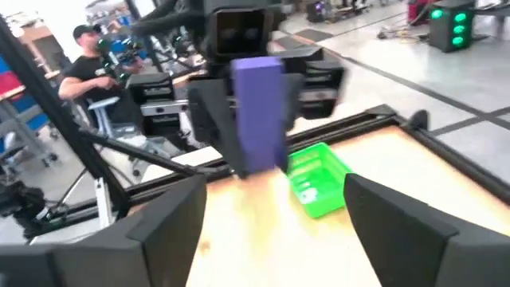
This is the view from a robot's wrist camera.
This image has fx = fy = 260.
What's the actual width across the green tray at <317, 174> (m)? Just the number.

0.124

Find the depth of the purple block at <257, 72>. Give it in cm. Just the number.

14.3

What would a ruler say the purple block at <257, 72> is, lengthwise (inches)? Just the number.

2.8

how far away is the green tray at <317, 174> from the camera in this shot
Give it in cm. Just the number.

56.0

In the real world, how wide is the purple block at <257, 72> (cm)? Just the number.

2.8

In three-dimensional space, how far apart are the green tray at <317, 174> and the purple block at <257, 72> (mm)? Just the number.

453

